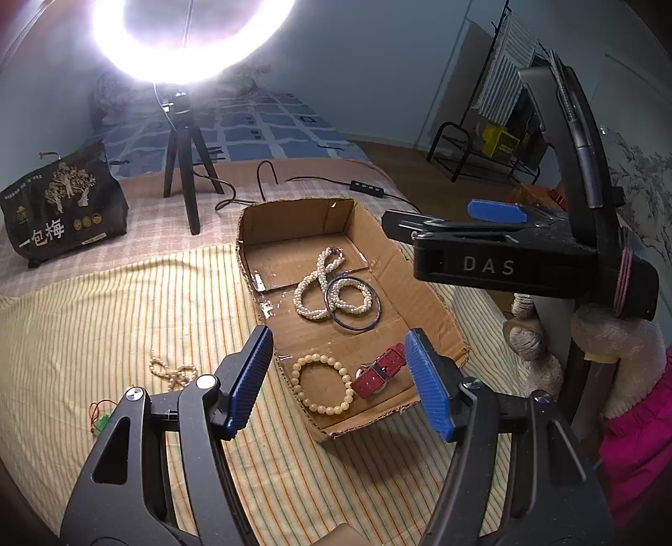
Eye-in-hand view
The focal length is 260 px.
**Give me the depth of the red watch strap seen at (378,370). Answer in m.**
0.194

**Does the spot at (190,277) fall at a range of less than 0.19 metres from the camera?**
no

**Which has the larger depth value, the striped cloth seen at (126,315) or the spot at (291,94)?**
spot at (291,94)

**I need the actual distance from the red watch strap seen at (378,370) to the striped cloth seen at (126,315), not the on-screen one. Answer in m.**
0.273

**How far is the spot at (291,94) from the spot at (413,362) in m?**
1.555

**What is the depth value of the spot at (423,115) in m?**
1.777

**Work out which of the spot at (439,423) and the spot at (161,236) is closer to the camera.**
spot at (439,423)

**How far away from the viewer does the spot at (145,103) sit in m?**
0.651

